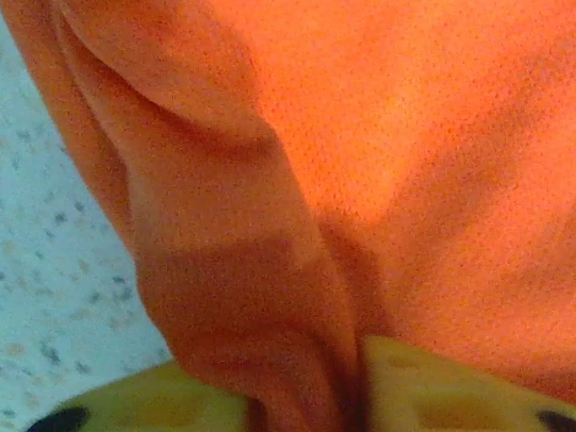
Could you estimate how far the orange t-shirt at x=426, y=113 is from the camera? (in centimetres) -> 10.1 centimetres
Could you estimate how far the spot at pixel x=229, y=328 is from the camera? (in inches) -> 3.2 inches
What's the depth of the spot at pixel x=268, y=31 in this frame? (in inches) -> 4.1 inches
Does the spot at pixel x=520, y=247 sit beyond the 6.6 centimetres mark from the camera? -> yep
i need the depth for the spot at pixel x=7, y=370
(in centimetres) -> 11.0 centimetres
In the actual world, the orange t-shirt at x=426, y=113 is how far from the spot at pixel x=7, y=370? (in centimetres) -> 10.8 centimetres
